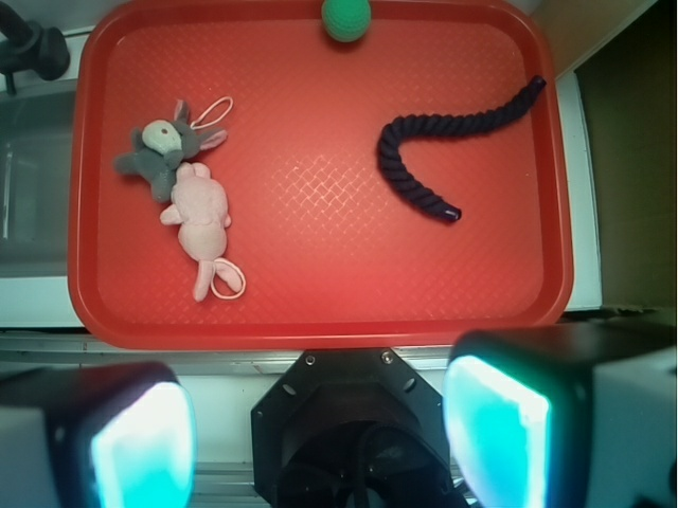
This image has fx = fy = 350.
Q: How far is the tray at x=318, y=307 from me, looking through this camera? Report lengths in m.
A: ~0.28 metres.
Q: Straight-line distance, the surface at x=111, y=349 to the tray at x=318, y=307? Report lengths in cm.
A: ~17 centimetres.
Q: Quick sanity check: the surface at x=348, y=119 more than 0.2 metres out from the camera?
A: Yep.
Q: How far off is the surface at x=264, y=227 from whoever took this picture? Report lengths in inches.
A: ~11 inches.
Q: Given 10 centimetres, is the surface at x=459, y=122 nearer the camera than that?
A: Nope.
